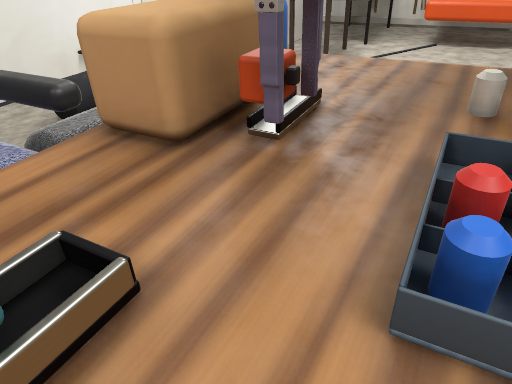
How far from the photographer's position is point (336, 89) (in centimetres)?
56.3

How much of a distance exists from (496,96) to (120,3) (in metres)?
4.10

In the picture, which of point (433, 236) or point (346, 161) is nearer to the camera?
point (433, 236)

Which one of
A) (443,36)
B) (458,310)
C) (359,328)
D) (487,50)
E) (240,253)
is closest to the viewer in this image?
(458,310)

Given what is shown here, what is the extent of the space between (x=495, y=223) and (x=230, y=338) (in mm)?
149

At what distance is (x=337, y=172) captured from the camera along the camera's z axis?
35.3cm

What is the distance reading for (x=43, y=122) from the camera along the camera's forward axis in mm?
2599

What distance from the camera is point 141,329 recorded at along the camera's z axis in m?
0.21

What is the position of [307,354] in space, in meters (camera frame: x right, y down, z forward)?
(0.026, 0.083, 0.195)

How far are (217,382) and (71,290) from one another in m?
0.10

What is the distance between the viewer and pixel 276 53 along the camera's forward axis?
327mm

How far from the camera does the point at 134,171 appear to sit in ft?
1.21

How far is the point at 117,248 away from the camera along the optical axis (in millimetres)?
272

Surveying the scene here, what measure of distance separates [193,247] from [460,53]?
4.35 metres

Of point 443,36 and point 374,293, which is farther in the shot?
point 443,36

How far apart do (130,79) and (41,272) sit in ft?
0.75

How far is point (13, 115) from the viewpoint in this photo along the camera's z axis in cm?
274.1

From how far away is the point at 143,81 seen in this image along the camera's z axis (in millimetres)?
383

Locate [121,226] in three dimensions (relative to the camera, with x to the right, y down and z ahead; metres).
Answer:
(-0.104, 0.027, 0.294)

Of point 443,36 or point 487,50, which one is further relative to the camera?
point 443,36

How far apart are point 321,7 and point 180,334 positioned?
0.34 metres

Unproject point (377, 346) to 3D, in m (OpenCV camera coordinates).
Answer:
(0.063, 0.080, 0.197)

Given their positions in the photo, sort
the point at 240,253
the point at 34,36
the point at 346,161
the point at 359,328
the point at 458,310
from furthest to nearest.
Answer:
the point at 34,36
the point at 346,161
the point at 240,253
the point at 359,328
the point at 458,310
